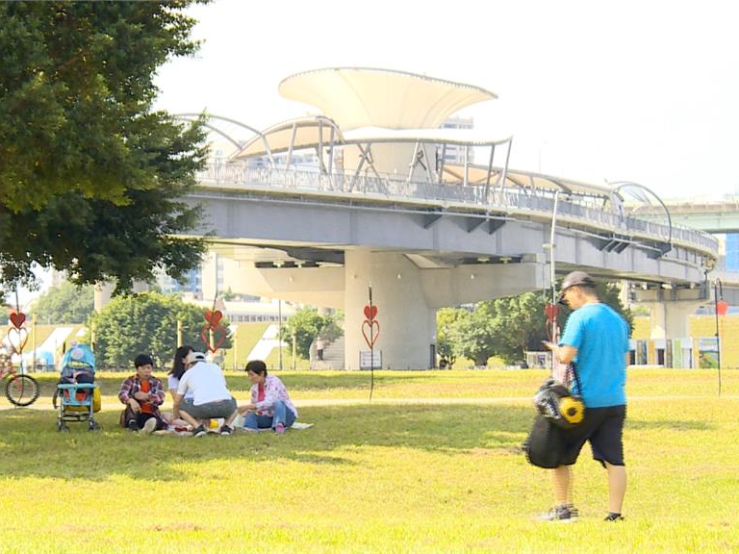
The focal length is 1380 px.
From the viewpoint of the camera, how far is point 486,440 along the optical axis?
20504 millimetres

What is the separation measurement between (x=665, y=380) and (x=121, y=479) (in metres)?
31.4

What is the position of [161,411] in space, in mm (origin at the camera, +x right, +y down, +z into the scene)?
(-3363, 2167, 22258)

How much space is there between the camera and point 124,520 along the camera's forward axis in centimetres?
1235

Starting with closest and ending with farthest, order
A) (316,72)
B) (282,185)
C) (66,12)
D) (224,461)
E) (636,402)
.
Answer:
(224,461)
(66,12)
(636,402)
(282,185)
(316,72)

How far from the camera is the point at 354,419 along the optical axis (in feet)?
79.0

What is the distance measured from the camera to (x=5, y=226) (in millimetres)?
29555

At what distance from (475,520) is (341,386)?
28.9m

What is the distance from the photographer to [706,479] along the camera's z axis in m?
16.0

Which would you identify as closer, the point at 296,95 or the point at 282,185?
the point at 282,185

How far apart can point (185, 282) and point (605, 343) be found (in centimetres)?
2447

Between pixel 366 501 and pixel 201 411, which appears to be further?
pixel 201 411

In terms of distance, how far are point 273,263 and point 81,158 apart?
58889mm

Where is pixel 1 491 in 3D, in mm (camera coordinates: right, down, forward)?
(-4018, 2348, 15068)

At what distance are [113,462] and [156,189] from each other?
17.2 meters

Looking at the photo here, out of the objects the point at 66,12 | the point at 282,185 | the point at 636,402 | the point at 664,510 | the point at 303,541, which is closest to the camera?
the point at 303,541

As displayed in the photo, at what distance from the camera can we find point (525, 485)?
1570cm

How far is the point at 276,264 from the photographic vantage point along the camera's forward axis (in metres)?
79.8

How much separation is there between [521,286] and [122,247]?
131 feet

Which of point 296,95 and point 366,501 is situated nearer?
point 366,501

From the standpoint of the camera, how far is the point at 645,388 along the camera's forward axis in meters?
38.8

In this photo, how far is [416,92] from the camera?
73797 millimetres

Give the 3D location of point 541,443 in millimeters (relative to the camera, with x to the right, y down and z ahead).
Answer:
(1405, 1365, 11256)
